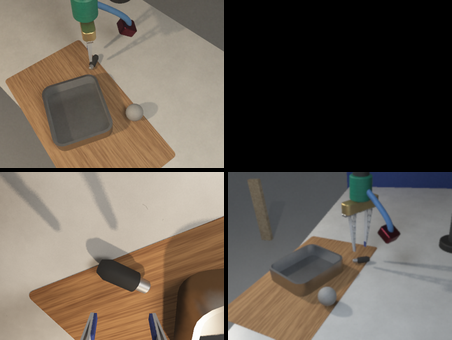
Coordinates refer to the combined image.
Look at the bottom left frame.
The tray lies roughly 7.4cm from the fingertips.
Relative to where the gripper currently aims, the plug lies 0.0cm left and 1.6cm up.
Along where the gripper points, the separation between its tips and the plug is 2.4cm.
